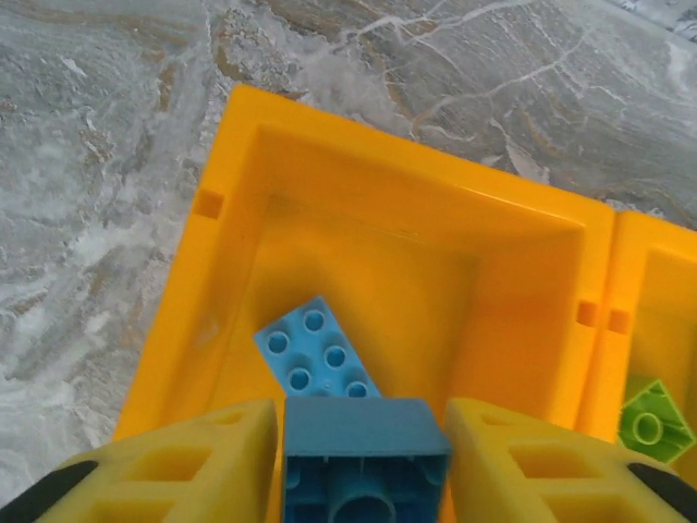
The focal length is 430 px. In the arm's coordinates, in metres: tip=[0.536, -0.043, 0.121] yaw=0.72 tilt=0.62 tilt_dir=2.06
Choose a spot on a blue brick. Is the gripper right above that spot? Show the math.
Blue brick: pixel (365, 463)
Going straight down, the gripper lands at: (359, 423)
Offset right in the picture ~ 0.000 m
Offset up in the picture ~ -0.006 m
Picture right, in the arm's axes = (cos(yaw), sin(yaw)) = (cos(0.72), sin(0.72)) = (0.752, 0.659)
Picture up, in the arm's axes = (-sin(yaw), cos(yaw)) = (-0.659, 0.752)
Move = offset right * picture right + offset up * picture up = 0.000 * (0.752, 0.659) + (-0.006) * (-0.659, 0.752) = (0.004, -0.005) m
Target = tip + move = (0.536, -0.043) + (0.004, -0.005) = (0.540, -0.048) m
Length of the move = sqrt(0.004**2 + (-0.005)**2) = 0.006 m
Lined up (within 0.02 m)? 0.006 < 0.02, so yes
